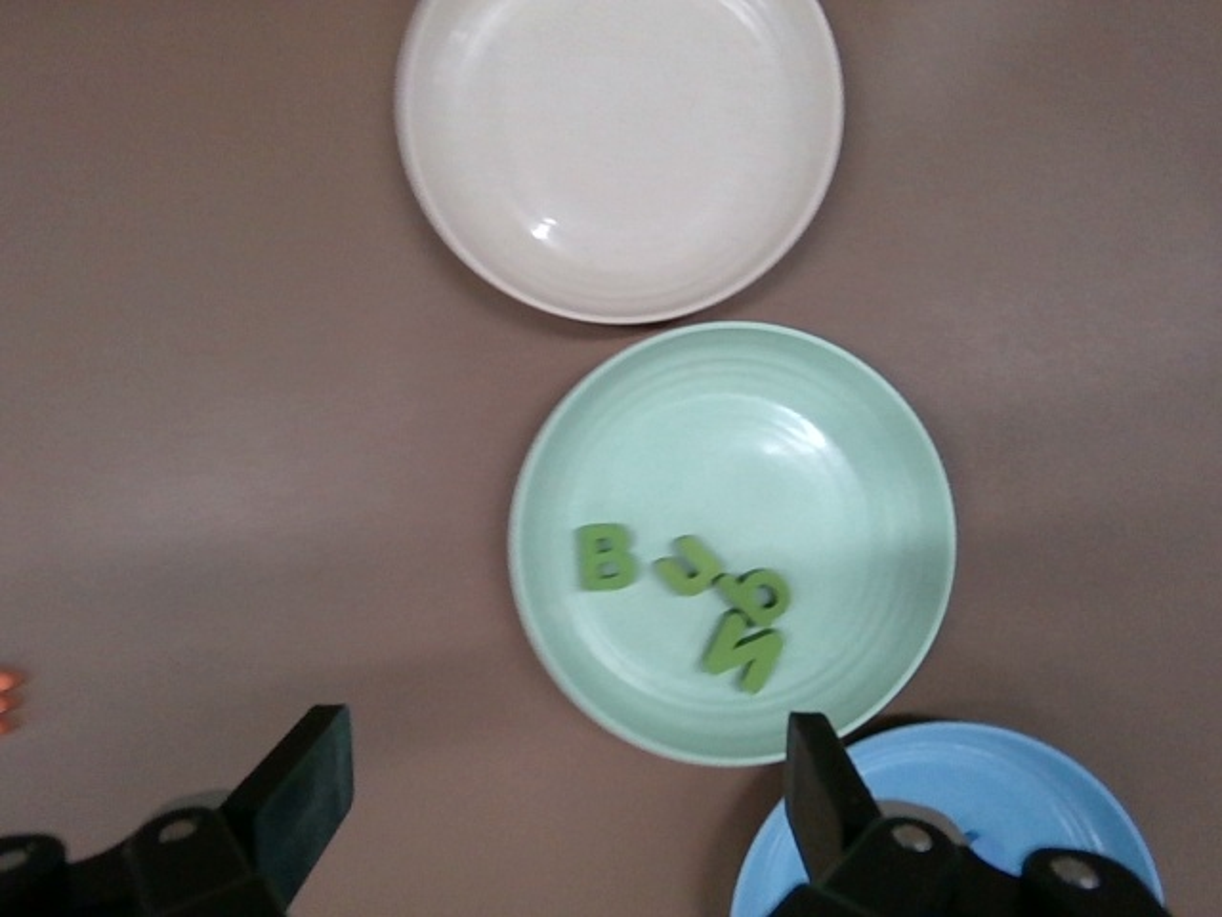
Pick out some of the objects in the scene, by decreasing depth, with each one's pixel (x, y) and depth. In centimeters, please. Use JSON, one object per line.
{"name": "white plate", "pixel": [617, 161], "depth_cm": 34.9}
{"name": "light green plate", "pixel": [781, 449], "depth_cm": 34.8}
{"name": "green letter", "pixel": [695, 568], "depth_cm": 34.8}
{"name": "green letter", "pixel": [760, 595], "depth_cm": 34.8}
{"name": "green letter", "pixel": [758, 654], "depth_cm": 34.5}
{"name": "blue plate", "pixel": [1011, 795], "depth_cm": 34.4}
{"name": "green letter", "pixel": [606, 562], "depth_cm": 34.3}

